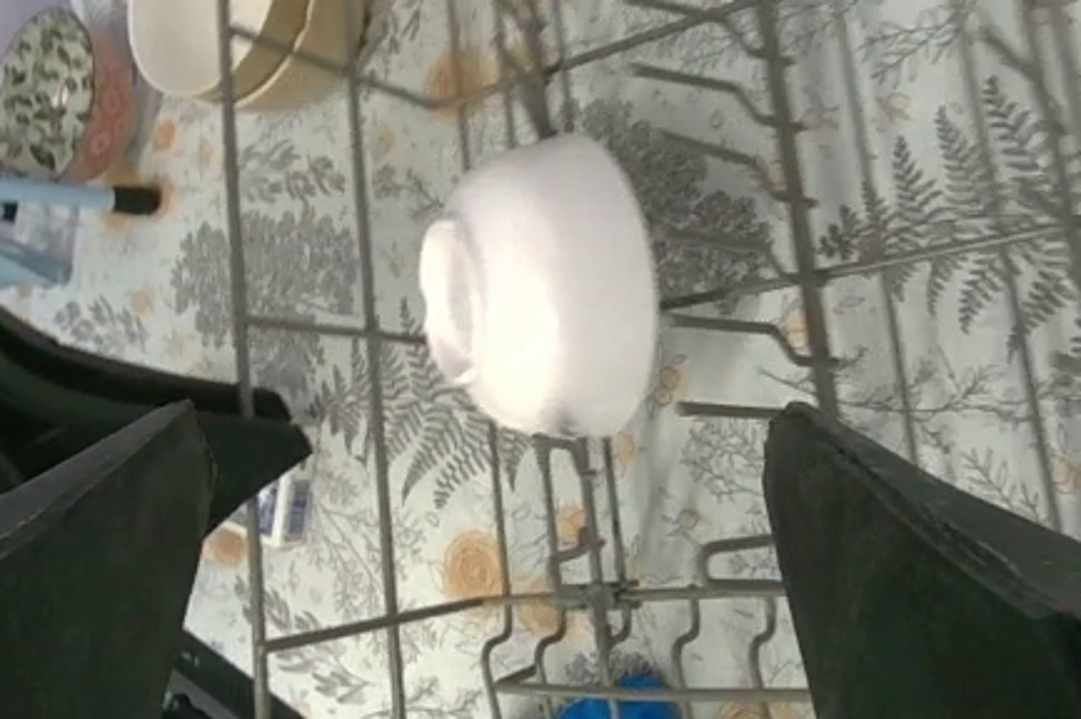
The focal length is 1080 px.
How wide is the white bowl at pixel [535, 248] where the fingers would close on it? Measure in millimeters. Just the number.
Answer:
76
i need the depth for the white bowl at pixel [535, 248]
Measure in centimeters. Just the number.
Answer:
34.3
